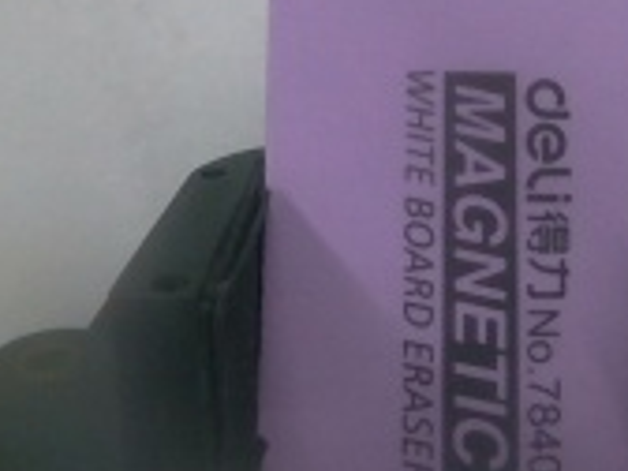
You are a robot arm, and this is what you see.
Q: Estimate depth: the eraser @ (x=476, y=218). Answer in centimeters. If something is missing from the image, reply "not visible".
A: 8
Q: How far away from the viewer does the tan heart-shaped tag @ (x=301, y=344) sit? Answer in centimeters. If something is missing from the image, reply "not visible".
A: not visible
